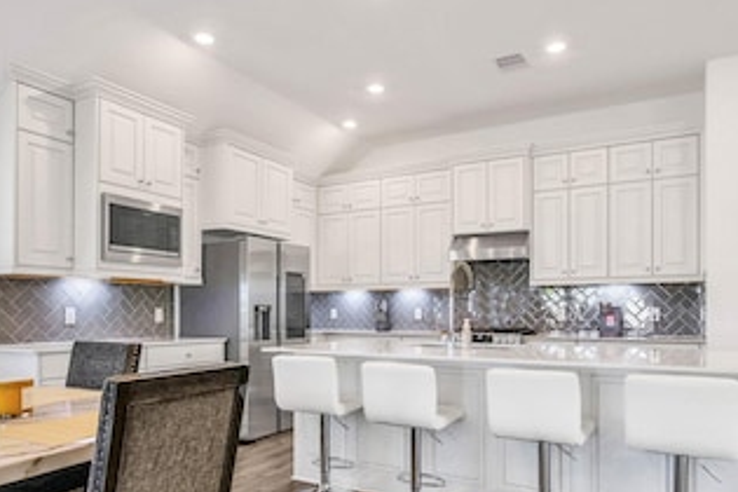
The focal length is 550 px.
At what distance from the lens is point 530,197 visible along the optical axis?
530cm

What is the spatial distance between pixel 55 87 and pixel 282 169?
7.25 feet

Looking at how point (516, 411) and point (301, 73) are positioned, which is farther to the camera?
point (301, 73)

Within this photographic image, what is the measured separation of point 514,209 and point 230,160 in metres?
2.66

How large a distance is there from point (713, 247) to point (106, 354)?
4.15 meters

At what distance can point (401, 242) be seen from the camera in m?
5.90

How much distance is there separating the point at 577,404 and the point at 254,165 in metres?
3.89

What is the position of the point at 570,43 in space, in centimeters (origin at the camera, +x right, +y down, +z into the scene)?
(140, -137, 406)

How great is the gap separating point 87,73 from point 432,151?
3.42 meters

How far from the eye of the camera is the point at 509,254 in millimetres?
5281

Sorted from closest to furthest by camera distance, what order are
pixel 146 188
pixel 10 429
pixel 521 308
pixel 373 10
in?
pixel 10 429, pixel 373 10, pixel 146 188, pixel 521 308

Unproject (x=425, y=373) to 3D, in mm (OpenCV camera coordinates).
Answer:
(272, 636, 2636)

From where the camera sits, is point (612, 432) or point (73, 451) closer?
point (73, 451)

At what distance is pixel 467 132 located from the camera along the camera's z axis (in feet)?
19.7

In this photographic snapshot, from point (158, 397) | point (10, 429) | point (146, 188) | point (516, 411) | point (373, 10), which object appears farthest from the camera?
point (146, 188)

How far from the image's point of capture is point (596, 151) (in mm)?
5097

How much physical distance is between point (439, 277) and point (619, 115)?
7.29ft

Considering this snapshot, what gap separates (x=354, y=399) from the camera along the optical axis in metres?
3.27

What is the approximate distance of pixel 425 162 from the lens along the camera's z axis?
19.5 feet

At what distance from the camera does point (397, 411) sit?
2.70 metres

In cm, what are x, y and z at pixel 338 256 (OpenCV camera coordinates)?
(-34, 16, 622)

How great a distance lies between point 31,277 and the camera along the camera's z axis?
395 cm

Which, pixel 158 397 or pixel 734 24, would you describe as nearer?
pixel 158 397
